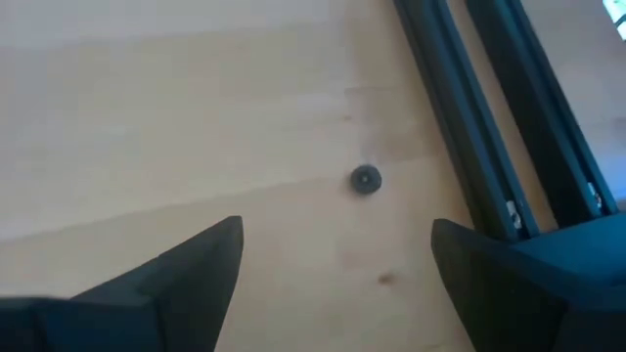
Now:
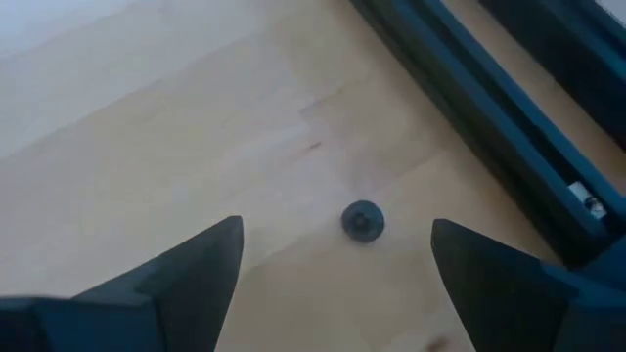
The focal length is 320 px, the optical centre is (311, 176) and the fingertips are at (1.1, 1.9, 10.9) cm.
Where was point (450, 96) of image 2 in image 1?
[450, 118]
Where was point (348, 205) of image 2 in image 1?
[358, 165]
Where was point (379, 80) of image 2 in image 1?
[404, 89]
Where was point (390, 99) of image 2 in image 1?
[408, 105]
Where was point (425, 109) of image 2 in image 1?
[429, 120]
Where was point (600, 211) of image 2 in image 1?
[518, 224]
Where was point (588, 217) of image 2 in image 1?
[510, 225]
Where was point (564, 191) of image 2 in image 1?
[502, 204]
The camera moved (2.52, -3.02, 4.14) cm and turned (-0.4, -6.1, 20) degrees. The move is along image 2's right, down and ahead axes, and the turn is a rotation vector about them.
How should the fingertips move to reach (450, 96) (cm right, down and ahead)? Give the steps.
In image 1: (450, 118)
Lens distortion: small
Corrected for the turn = (450, 118) rotated by (0.4, 6.1, -20) degrees = (461, 60)
Disparity in y = 60 − 96 = -36 px
Pixels from centre = 60 − 176 = -116 px
Depth = (focal length × move down − pixels from centre × move ahead) / disparity = (320 × (-3.02) − (-116) × 4.14) / (-36) = (-966.4 − (-480.24)) / (-36) = -486.16 / (-36) = 13.5 cm
Right of the camera = (x − centre x) × depth / focal length = (450 − 311) × 13.5 / 320 = 5.9 cm
Down from the camera = (y − centre y) × depth / focal length = (96 − 176) × 13.5 / 320 = -3.4 cm
From the fingertips = (right, down, depth) − fingertips = (5.9, -3.4, 13.5) − (1.1, 1.9, 10.9) = (4.8, -5.3, 2.6) cm
Is that point where the fingertips would close? no
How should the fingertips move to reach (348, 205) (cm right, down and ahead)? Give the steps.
In image 1: (358, 165)
Lens distortion: small
Corrected for the turn = (358, 165) rotated by (0.4, 6.1, -20) degrees = (386, 141)
Disparity in y = 141 − 205 = -64 px
Pixels from centre = 141 − 176 = -35 px
Depth = (focal length × move down − pixels from centre × move ahead) / disparity = (320 × (-3.02) − (-35) × 4.14) / (-64) = (-966.4 − (-144.9)) / (-64) = -821.5 / (-64) = 12.8 cm
Right of the camera = (x − centre x) × depth / focal length = (348 − 311) × 12.8 / 320 = 1.5 cm
Down from the camera = (y − centre y) × depth / focal length = (205 − 176) × 12.8 / 320 = 1.2 cm
From the fingertips = (right, down, depth) − fingertips = (1.5, 1.2, 12.8) − (1.1, 1.9, 10.9) = (0.4, -0.7, 1.9) cm
Is that point where the fingertips would close? no
